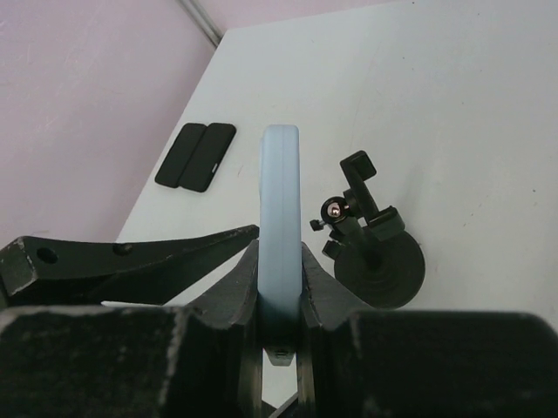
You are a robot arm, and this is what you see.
1. Of pixel (389, 240) and pixel (114, 239), which has the smaller depth?
pixel (389, 240)
2. Is pixel (20, 140) less than 10 in out from the lens? Write 1 for yes and 0 for no.
0
3. Could you tell me how far apart pixel (280, 132) and pixel (268, 81) really are?
around 24.4 in
4. whats closer to the camera pixel (234, 171) or pixel (173, 144)
pixel (234, 171)
5. What distance is pixel (280, 132) from the camera at?
around 4.7 in
6. How far away does pixel (268, 81) sit from the point where this was shot?
around 27.2 in
